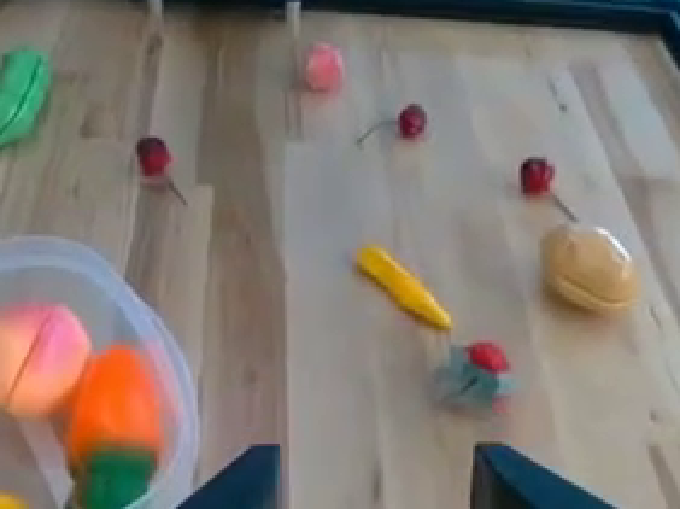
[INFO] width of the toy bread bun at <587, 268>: 4.8 cm
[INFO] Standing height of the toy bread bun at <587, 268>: 3.7 cm
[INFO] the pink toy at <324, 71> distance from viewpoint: 54.7 cm
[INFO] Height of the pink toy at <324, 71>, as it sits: 2.3 cm
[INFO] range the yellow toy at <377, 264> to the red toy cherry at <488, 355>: 9.2 cm
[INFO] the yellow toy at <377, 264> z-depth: 43.8 cm
